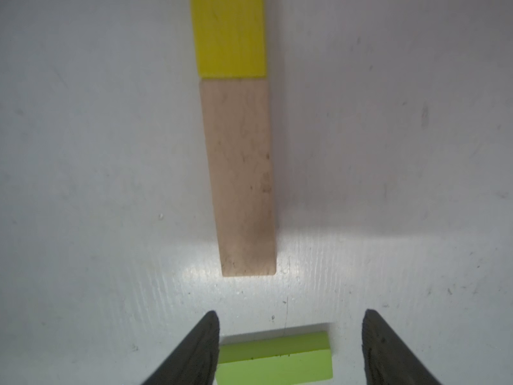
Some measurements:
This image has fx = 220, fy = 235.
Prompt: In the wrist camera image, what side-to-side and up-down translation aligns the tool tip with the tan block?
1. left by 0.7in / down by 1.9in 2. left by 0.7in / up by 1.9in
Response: 2

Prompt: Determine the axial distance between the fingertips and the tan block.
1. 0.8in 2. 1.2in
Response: 2

